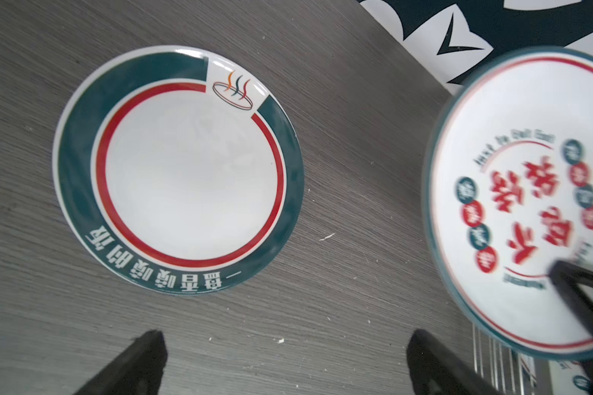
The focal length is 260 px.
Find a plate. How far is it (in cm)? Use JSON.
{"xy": [178, 170], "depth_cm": 22.0}
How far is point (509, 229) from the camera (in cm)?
20.5
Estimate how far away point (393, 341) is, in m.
0.33
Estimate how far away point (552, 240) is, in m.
0.20
